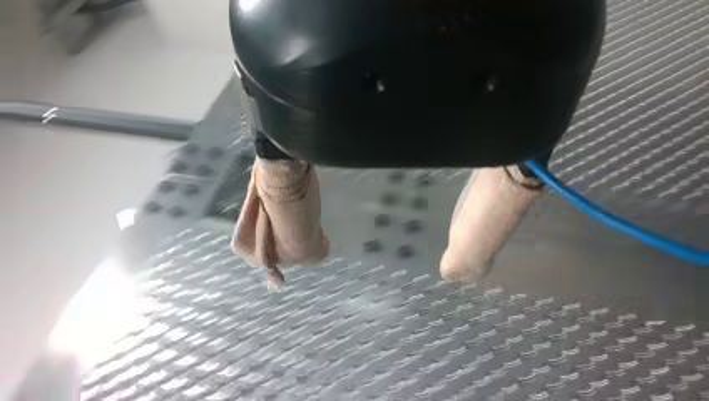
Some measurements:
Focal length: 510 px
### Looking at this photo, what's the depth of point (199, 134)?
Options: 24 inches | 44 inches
24 inches

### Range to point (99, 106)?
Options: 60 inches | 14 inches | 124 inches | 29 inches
29 inches

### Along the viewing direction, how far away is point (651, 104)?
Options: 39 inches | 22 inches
22 inches

